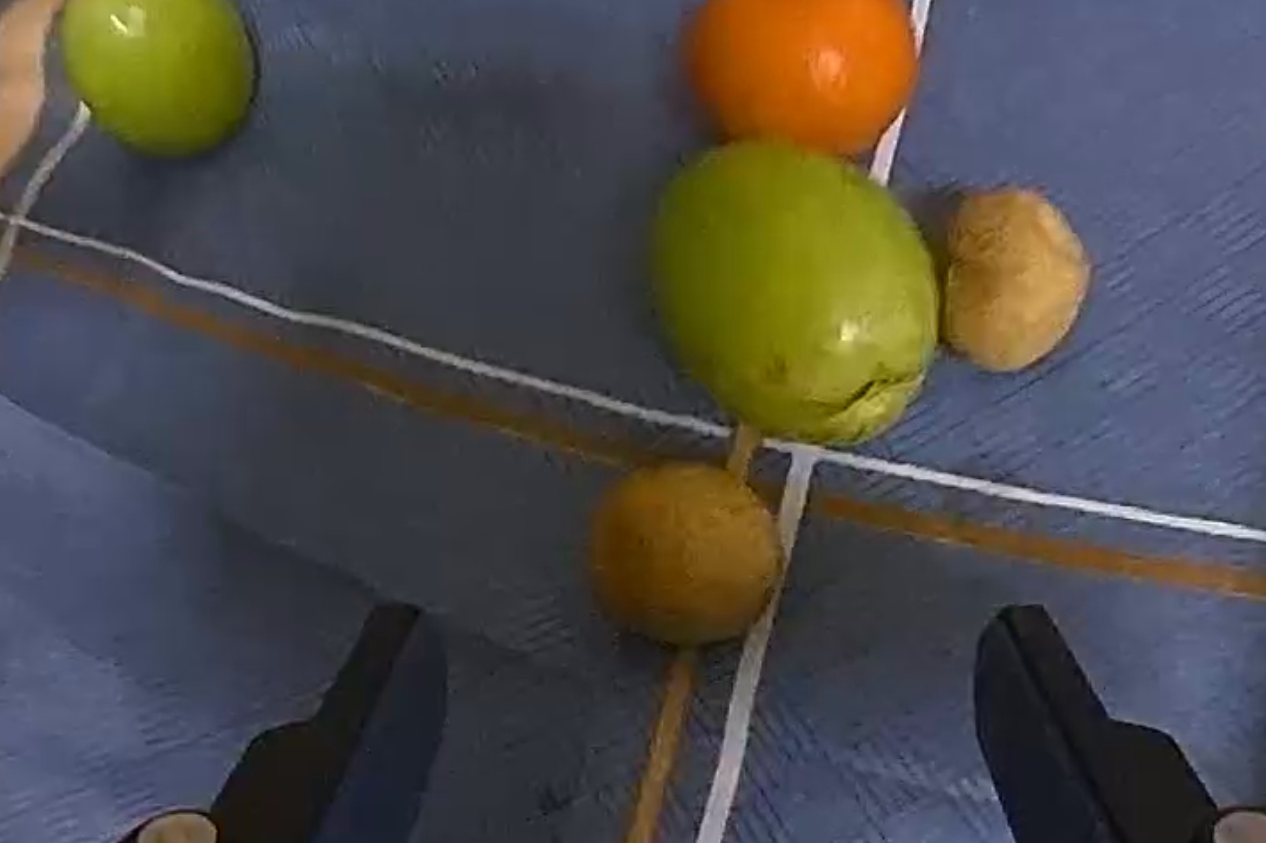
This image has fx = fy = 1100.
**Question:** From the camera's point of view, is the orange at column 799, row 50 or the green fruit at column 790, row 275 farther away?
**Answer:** the orange

